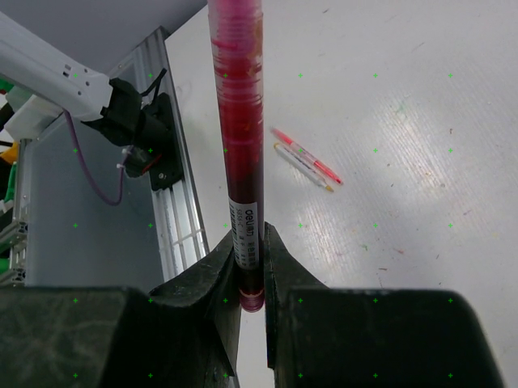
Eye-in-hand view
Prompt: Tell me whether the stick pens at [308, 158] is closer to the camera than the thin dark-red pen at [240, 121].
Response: nope

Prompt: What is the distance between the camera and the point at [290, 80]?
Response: The depth is 49.4 centimeters.

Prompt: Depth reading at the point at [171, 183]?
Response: Looks like 55.4 centimeters.

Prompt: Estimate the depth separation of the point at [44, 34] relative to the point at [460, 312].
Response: It's 62.7 centimeters farther away.

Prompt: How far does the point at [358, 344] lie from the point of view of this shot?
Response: 3.1 centimeters from the camera.

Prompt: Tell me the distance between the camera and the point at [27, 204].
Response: The camera is 82.9 centimeters from the point at [27, 204].

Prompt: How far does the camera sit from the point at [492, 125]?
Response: The camera is 33.8 centimeters from the point at [492, 125].

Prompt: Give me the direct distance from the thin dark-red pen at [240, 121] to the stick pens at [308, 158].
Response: Around 37.6 centimeters.

